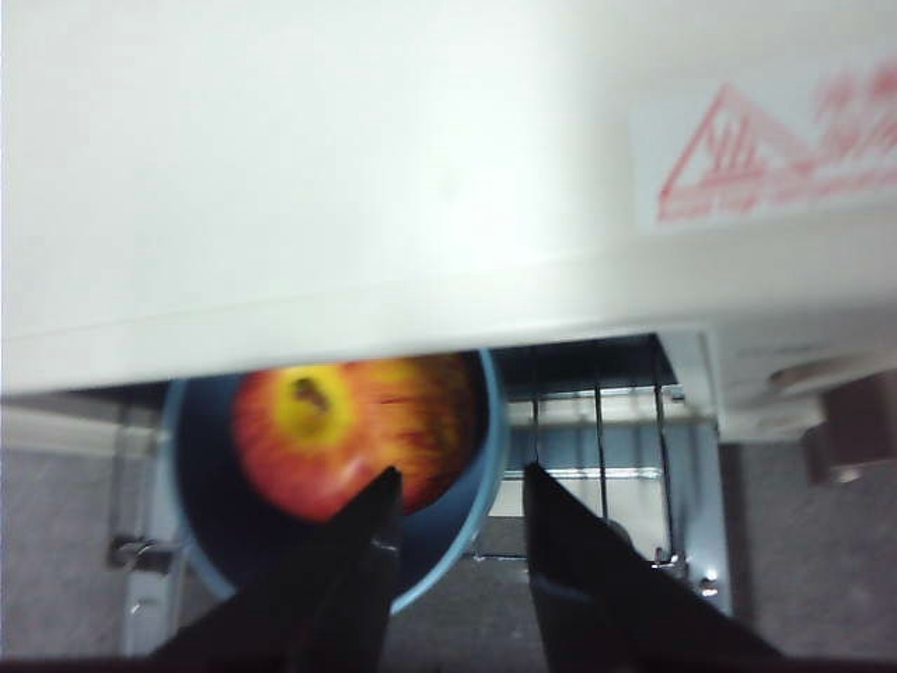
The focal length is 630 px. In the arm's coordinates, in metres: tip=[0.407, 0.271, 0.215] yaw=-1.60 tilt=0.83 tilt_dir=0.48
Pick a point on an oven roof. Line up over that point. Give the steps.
Oven roof: at (352, 168)
Spot straight below the gripper: (634, 522)
Gap right in the image ≈ -0.007 m
Gap up in the image ≈ 0.054 m
Image right, in the arm's axes = (cos(yaw), sin(yaw)) = (cos(-1.60), sin(-1.60)) = (-0.029, -1.000)
Image up, in the arm's axes = (-sin(yaw), cos(yaw)) = (1.000, -0.029)
Move = gap right · image right + gap up · image up = -0.007 · (-0.029, -1.000) + 0.054 · (1.000, -0.029) = (0.054, 0.005) m
Target = tip + move = (0.407, 0.271) + (0.054, 0.005) = (0.461, 0.276) m
Distance to move = √(0.054² + 0.005²) = 0.054 m
Lined up before moving (within 0.02 m)? 0.054 ≥ 0.02, so no
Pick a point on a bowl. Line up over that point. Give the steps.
Bowl: at (212, 520)
Spot straight below the gripper: (634, 522)
Gap right in the image ≈ -0.108 m
Gap up in the image ≈ -0.003 m
Image right, in the arm's axes = (cos(yaw), sin(yaw)) = (cos(-1.60), sin(-1.60)) = (-0.029, -1.000)
Image up, in the arm's axes = (-sin(yaw), cos(yaw)) = (1.000, -0.029)
Move = gap right · image right + gap up · image up = -0.108 · (-0.029, -1.000) + (-0.003) · (1.000, -0.029) = (0.000, 0.108) m
Target = tip + move = (0.407, 0.271) + (0.000, 0.108) = (0.407, 0.379) m
Distance to move = √(0.000² + 0.108²) = 0.108 m
Lined up before moving (within 0.02 m)? 0.108 ≥ 0.02, so no
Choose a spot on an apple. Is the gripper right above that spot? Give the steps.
Apple: at (352, 422)
Spot straight below the gripper: (634, 522)
Gap right in the image ≈ -0.051 m
Gap up in the image ≈ 0.023 m
Image right, in the arm's axes = (cos(yaw), sin(yaw)) = (cos(-1.60), sin(-1.60)) = (-0.029, -1.000)
Image up, in the arm's axes = (-sin(yaw), cos(yaw)) = (1.000, -0.029)
Move = gap right · image right + gap up · image up = -0.051 · (-0.029, -1.000) + 0.023 · (1.000, -0.029) = (0.024, 0.050) m
Target = tip + move = (0.407, 0.271) + (0.024, 0.050) = (0.431, 0.321) m
Distance to move = √(0.024² + 0.050²) = 0.055 m
Lined up (within 0.02 m)? 0.055 ≥ 0.02, so no
